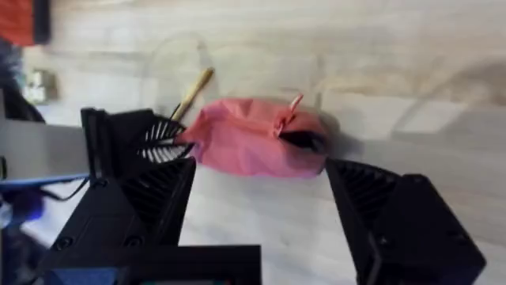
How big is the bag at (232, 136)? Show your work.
Actual span ≈ 18.9 cm
Edge pixels: (178, 136), (326, 136)
Apparent span = 326 - 178 = 148 px
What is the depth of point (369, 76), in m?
0.338
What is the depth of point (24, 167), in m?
0.255
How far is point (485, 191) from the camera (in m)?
0.292
